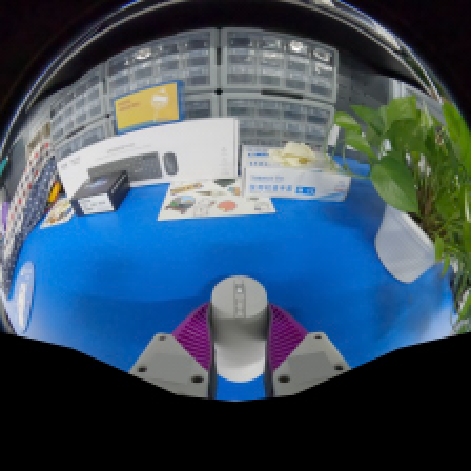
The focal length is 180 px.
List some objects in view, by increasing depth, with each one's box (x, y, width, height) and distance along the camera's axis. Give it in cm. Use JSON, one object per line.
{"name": "yellow and blue box", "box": [114, 80, 71, 55], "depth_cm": 26.1}
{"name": "small black box", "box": [71, 170, 59, 47], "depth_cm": 29.3}
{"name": "gray plastic drawer cabinet", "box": [185, 93, 34, 27], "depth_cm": 32.7}
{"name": "white keyboard box", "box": [57, 118, 183, 80], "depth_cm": 34.3}
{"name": "sticker sheet", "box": [158, 179, 117, 42], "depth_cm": 34.9}
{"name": "gray plastic drawer cabinet", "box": [221, 93, 113, 56], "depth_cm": 36.3}

